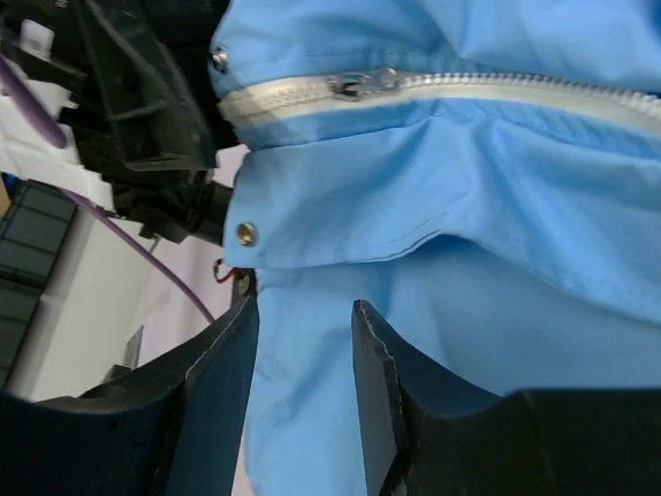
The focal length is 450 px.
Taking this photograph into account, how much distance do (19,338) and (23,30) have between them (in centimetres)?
220.2

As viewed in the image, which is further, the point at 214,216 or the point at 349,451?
the point at 214,216

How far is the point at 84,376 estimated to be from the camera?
6.816 feet

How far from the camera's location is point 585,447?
31mm

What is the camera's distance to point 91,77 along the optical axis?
0.928 feet

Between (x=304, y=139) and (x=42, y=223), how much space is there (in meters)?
2.465

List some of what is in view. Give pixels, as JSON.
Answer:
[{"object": "pale zipper", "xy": [496, 86]}]

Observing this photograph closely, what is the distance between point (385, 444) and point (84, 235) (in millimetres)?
2523

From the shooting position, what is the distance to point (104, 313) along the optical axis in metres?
2.204

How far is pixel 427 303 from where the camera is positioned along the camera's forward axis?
0.204m

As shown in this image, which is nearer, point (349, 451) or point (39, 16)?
point (349, 451)

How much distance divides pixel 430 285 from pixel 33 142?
0.347 metres

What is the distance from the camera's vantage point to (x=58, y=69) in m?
0.274

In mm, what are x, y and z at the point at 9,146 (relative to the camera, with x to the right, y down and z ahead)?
(-269, -85, 372)

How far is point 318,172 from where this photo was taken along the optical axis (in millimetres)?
176

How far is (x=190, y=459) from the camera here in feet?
0.238

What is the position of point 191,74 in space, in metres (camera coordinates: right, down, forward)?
(-0.055, -0.069, 0.180)

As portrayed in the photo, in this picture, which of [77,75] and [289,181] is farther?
[77,75]
